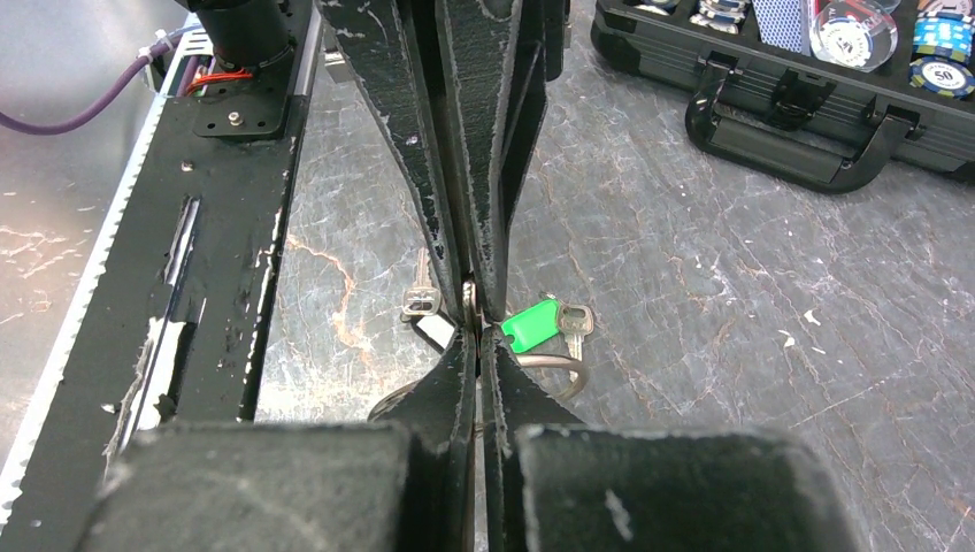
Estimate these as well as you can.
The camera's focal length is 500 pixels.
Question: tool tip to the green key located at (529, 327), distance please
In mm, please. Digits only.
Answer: 164

